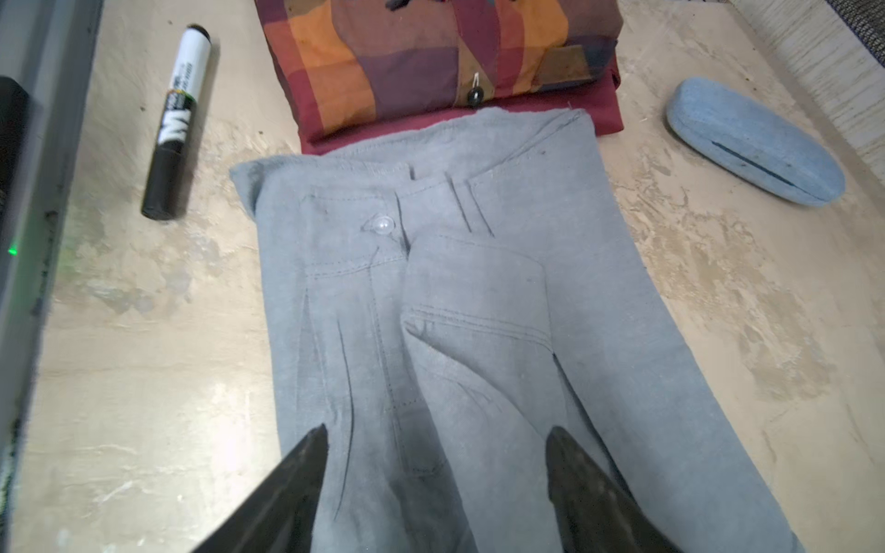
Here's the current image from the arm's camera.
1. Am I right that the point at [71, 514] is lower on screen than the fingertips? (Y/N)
Y
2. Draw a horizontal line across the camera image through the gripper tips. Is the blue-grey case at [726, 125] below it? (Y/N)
N
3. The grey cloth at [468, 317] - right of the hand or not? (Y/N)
Y
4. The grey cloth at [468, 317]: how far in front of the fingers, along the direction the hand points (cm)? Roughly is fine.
7
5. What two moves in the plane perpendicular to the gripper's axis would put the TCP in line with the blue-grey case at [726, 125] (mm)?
right 249 / up 74
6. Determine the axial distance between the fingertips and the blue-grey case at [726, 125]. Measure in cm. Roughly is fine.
22
